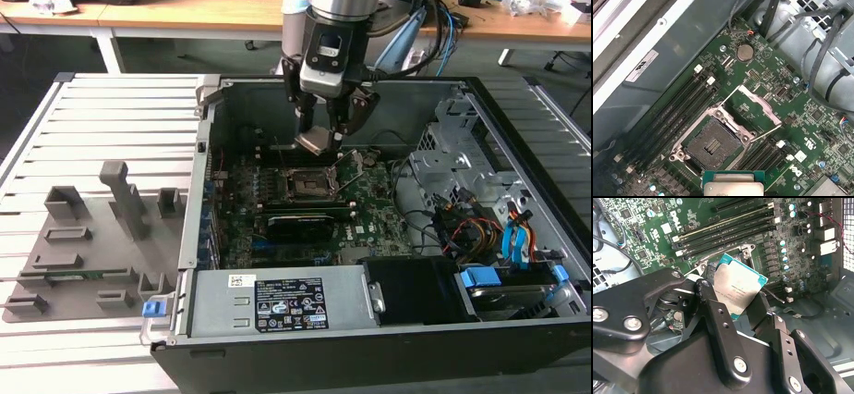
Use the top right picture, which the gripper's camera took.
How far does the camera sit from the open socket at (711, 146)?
about 10.8 inches
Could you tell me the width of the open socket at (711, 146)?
about 3.4 inches
